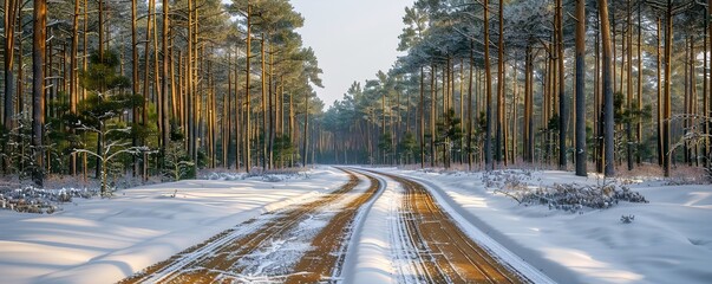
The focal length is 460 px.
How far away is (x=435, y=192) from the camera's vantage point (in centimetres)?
1883

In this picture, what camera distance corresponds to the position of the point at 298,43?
131ft

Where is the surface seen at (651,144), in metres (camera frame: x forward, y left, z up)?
(56.16, -36.07, -0.36)

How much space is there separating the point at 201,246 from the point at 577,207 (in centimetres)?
761

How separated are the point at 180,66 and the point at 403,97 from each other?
51229 millimetres

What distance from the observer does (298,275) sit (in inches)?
211

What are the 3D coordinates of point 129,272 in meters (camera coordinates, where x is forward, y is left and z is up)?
(5.57, 2.75, -1.58)

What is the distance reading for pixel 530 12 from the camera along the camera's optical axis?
89.8 ft

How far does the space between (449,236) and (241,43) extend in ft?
106

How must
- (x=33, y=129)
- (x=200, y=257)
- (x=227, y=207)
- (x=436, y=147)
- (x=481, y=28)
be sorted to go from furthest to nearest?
(x=436, y=147)
(x=481, y=28)
(x=33, y=129)
(x=227, y=207)
(x=200, y=257)

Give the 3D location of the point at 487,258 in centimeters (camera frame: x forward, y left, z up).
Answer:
(636, -181, -161)

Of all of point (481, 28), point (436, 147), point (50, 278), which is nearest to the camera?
point (50, 278)

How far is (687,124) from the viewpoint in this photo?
31.6 meters

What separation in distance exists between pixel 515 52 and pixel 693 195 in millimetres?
28475

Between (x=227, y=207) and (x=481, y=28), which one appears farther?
(x=481, y=28)

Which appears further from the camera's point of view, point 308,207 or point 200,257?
point 308,207

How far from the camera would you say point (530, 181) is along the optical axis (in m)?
17.9

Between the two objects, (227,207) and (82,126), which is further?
(82,126)

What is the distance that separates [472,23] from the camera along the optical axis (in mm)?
32219

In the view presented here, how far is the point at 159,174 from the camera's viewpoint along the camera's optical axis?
2380 centimetres

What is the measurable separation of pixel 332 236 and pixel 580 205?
5.51m

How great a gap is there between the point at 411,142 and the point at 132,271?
191 feet

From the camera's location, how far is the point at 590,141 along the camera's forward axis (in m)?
46.9
